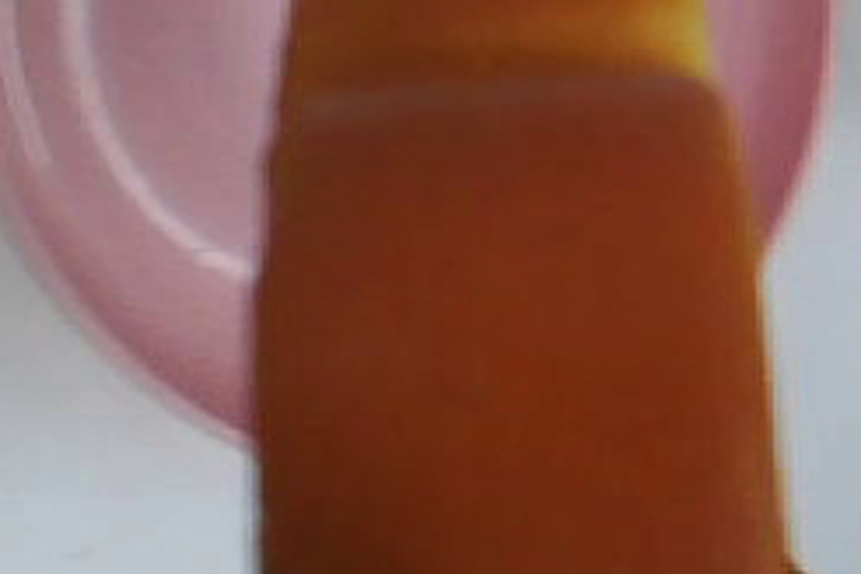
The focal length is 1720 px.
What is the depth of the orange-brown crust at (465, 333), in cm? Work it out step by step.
Physical span ~ 1.9 cm
Endpoints: (258, 338), (762, 327)
Span in pixels = sqrt((762 - 258)**2 + (338 - 327)**2) = 504 px
Distance from the camera = focal length * physical span / span in pixels = 1720 * 1.9 / 504 = 6.5 cm
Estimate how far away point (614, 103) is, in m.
0.069
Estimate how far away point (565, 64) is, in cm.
7.4
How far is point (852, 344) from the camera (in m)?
0.458
